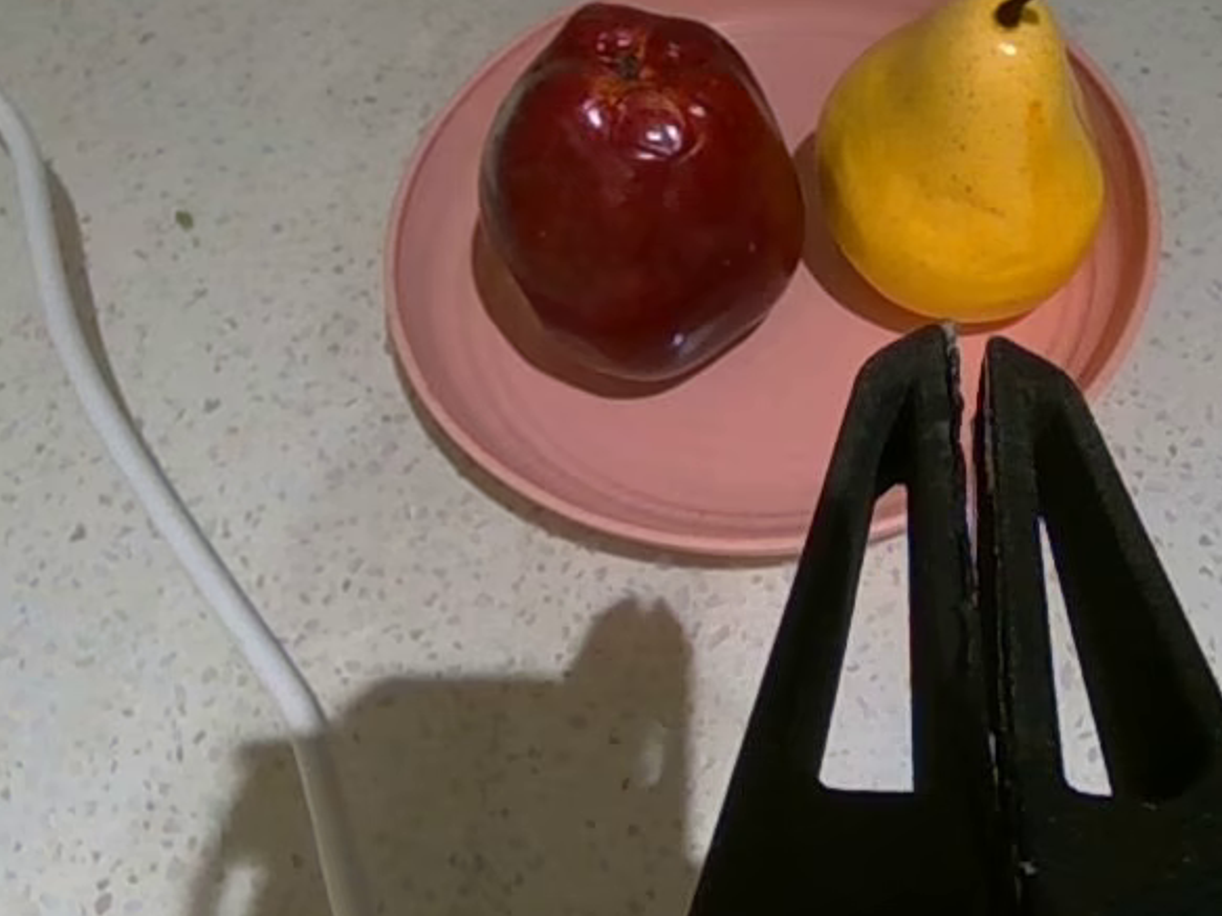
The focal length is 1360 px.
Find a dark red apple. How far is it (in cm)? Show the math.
Location: (640, 202)
Opposite edges: (547, 49), (739, 337)
Span in the image = √((739 − 547)² + (337 − 49)²) = 346 px
Actual span ≈ 7.5 cm
Distance from the camera = focal length × actual span ÷ span in the image = 1360 × 7.5 ÷ 346 = 29.5 cm
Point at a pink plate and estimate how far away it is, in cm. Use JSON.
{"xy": [678, 470], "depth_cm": 32.6}
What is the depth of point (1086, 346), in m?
0.337
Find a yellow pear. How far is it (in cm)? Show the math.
Location: (956, 139)
Opposite edges: (933, 8), (983, 318)
Span in the image = √((983 − 933)² + (318 − 8)²) = 314 px
Actual span ≈ 7.3 cm
Distance from the camera = focal length × actual span ÷ span in the image = 1360 × 7.3 ÷ 314 = 31.6 cm
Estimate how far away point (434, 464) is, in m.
0.337
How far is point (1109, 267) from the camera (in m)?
0.350
